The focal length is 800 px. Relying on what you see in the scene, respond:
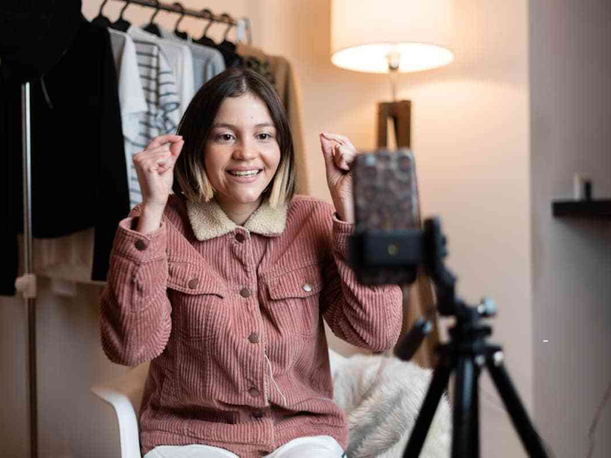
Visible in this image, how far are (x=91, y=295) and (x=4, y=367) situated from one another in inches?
12.3

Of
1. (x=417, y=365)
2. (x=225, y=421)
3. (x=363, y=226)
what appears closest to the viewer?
(x=363, y=226)

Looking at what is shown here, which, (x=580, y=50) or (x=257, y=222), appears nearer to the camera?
(x=257, y=222)

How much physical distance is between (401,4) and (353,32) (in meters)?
0.15

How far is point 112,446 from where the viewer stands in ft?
4.53

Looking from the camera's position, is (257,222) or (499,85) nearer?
(257,222)

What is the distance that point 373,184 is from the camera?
0.64 meters

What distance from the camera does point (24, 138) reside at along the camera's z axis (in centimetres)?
184

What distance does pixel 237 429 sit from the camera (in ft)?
4.09

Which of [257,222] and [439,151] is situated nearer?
[257,222]

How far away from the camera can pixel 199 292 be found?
1.25m

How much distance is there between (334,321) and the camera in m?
1.32

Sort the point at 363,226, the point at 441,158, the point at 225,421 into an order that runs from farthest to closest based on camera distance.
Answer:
the point at 441,158 → the point at 225,421 → the point at 363,226

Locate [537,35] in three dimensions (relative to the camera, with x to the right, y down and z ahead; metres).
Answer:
(0.68, -0.57, 2.36)

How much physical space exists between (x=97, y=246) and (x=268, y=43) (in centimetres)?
115

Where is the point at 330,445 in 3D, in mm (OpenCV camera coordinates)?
(41, 348, 1290)

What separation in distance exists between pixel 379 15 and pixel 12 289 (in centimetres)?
119

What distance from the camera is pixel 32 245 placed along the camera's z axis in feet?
6.34

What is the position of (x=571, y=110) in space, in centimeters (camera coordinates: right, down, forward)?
(85, -38, 256)

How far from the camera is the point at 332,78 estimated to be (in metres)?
2.67

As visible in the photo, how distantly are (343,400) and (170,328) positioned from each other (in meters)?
0.69

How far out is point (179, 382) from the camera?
128 cm

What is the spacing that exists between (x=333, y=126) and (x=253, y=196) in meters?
1.42
